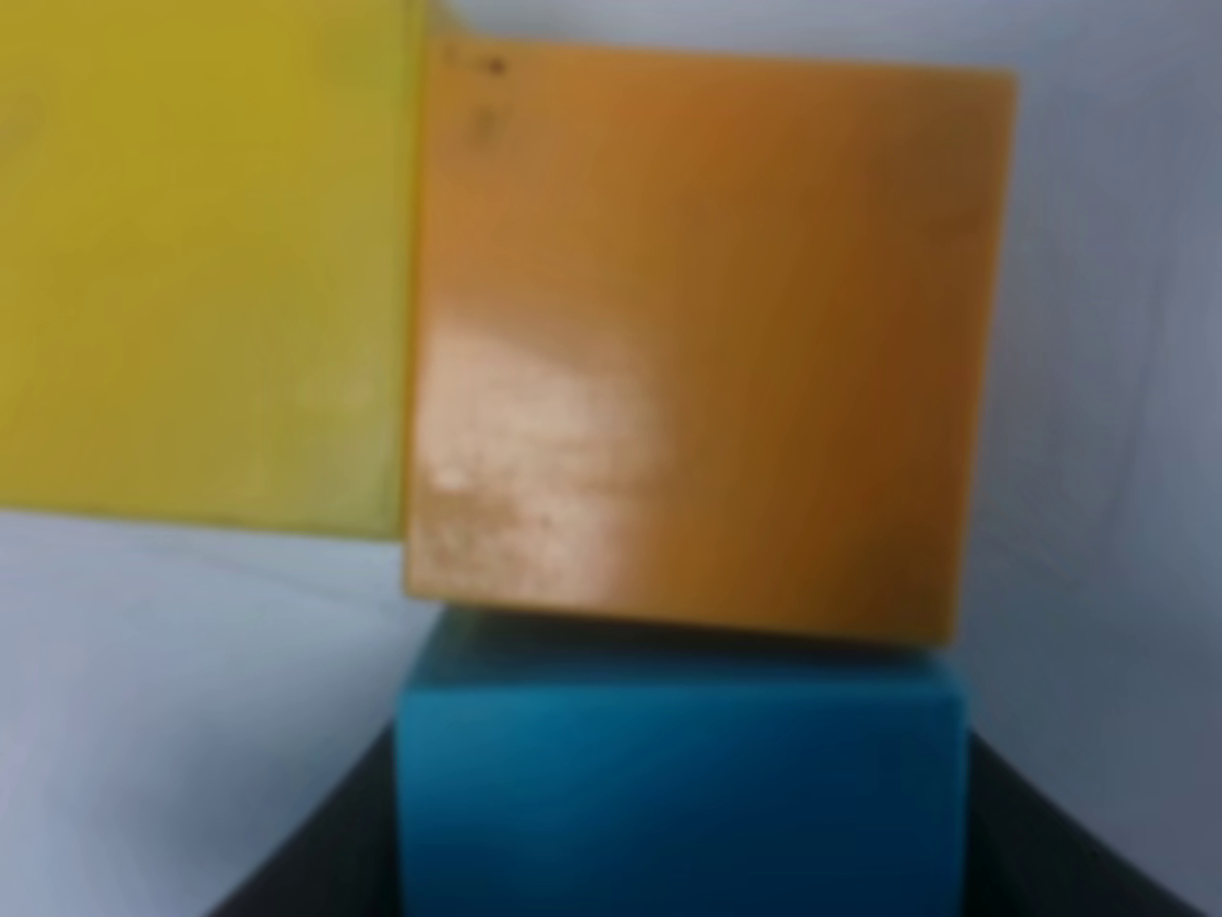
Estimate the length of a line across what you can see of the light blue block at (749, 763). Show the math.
Actual size ~ 4.5 cm
Edges: (394, 763), (967, 763)
Size in the image = 967 - 394 = 573 px
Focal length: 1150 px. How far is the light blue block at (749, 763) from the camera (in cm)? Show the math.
Distance from the camera = focal length * actual size / size in the image = 1150 * 4.5 / 573 = 9.0 cm
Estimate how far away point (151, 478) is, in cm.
9.3
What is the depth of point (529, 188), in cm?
8.9
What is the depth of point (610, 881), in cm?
9.2
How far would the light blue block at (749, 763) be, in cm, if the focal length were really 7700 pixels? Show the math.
Distance from the camera = focal length * actual size / size in the image = 7700 * 4.5 / 573 = 60.5 cm
